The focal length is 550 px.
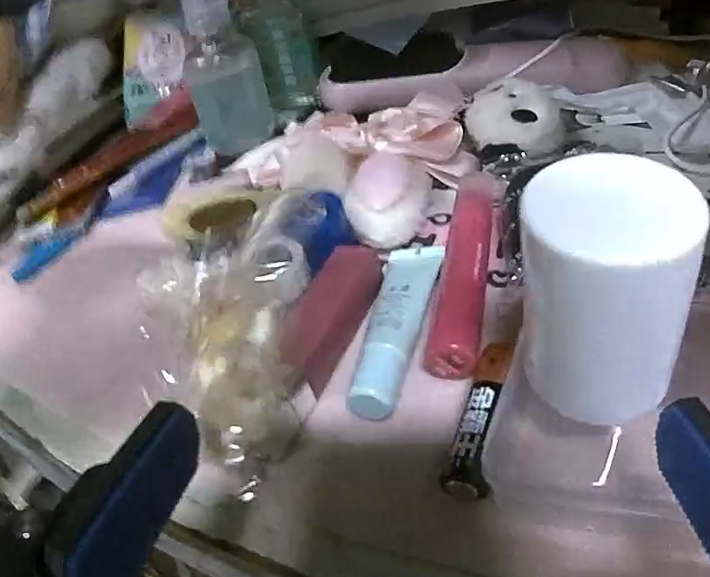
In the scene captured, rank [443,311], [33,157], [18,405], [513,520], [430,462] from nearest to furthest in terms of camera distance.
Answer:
[513,520]
[430,462]
[443,311]
[18,405]
[33,157]

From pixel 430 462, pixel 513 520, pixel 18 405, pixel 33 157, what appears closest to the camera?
pixel 513 520

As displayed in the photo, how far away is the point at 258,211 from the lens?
0.762 feet

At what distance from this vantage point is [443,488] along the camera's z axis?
14.2cm

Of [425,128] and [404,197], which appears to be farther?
[425,128]

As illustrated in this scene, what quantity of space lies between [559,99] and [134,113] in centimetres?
30.6

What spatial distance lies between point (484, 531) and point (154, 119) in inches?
14.39

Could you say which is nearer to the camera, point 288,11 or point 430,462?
point 430,462

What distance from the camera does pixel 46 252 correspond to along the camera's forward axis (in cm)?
30.3

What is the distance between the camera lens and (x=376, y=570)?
131mm

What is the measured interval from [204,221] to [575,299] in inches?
7.08

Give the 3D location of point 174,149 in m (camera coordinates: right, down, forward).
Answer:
(-0.128, -0.094, 0.357)

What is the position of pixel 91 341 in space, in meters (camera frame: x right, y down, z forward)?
(-0.125, 0.026, 0.234)

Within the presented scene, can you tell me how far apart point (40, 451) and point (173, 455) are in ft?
0.465

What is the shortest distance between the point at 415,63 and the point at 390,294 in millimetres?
181

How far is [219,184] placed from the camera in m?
0.318

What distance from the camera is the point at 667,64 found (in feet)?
0.911

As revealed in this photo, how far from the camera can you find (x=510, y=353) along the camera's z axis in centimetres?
15.8

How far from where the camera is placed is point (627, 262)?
0.284ft

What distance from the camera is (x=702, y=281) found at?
170 millimetres

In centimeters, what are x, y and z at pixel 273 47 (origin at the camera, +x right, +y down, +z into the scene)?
(-6.0, -16.5, 34.8)

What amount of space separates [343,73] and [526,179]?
169 millimetres

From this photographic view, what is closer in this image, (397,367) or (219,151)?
(397,367)
